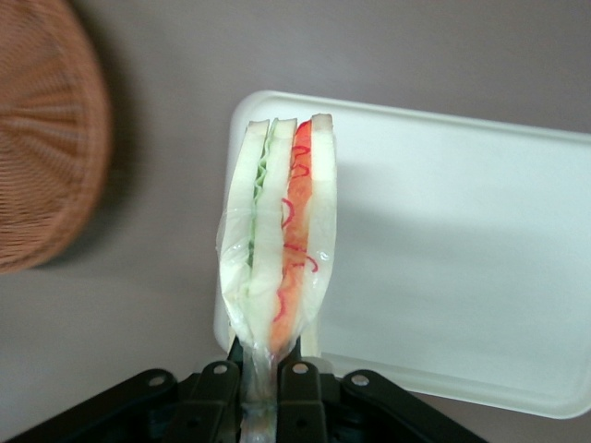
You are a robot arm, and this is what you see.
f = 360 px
Is it the sandwich at [278, 239] or the tray at [462, 278] that's farther from the camera?
the tray
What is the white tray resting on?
The white tray is resting on a plain greyish surface.
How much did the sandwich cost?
Can't tell from the photo.
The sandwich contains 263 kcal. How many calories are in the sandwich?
The sandwich contains 263 kcal.
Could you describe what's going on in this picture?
A black gripper is holding a wrapped sandwich with green and orange-red layers, over the edge of an empty white tray. Part of a round woven basket shows at the upper left, and the surface beneath is plain greyish.
Taking depth into account, what's the distance between the sandwich at [278, 239] and the basket at [41, 138]?
about 0.317 metres
